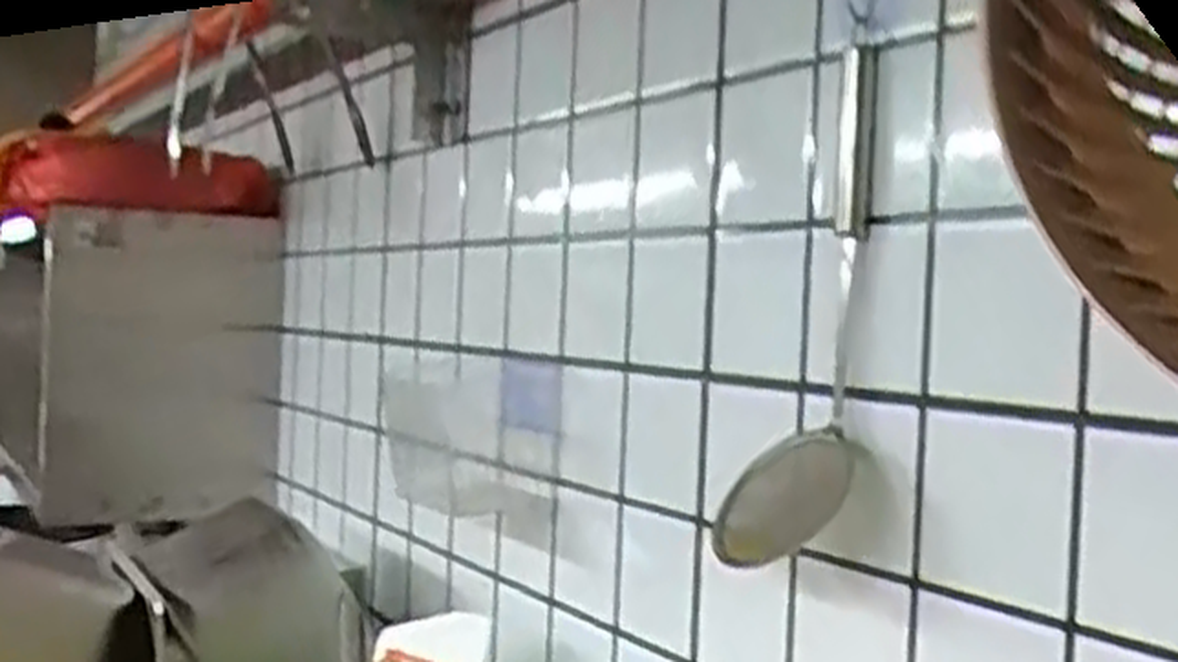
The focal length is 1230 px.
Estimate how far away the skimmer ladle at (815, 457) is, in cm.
69.5
